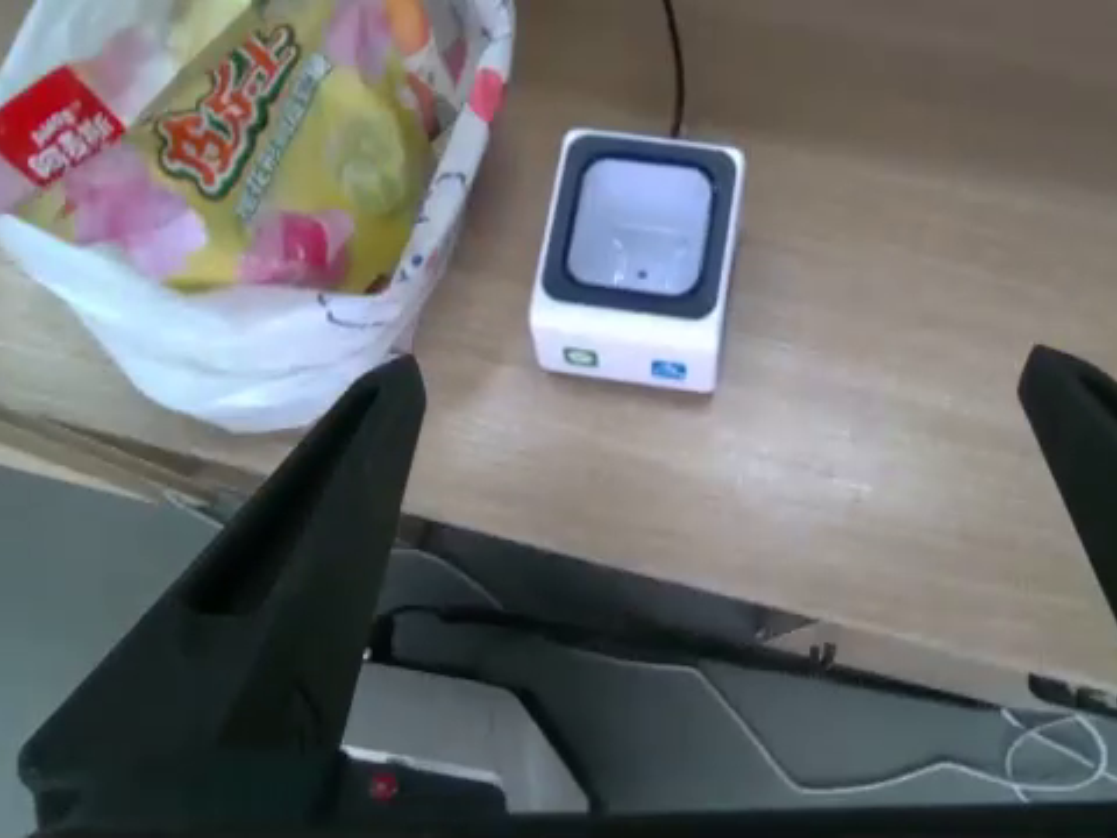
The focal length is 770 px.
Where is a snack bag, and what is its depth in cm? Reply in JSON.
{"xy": [254, 189], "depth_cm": 34.8}
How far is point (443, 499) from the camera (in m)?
0.375
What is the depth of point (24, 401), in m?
0.389
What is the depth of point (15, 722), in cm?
103.4
